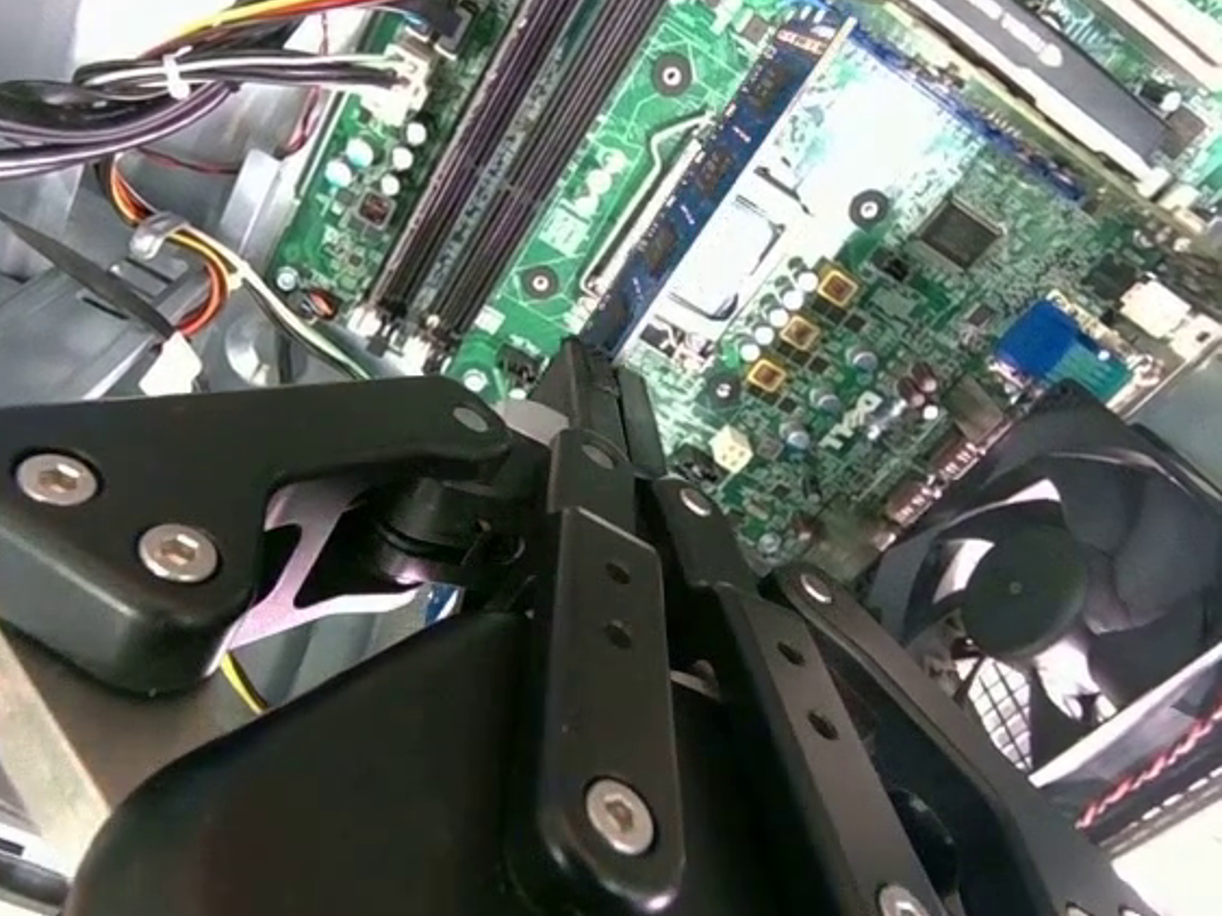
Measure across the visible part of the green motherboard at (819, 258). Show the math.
Physical span ≈ 26.0 cm
Edges: (276, 258), (1207, 258)
Span in pixels = 1207 - 276 = 931 px
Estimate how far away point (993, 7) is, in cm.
17.7
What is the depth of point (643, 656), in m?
0.084
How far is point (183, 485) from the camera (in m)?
0.083
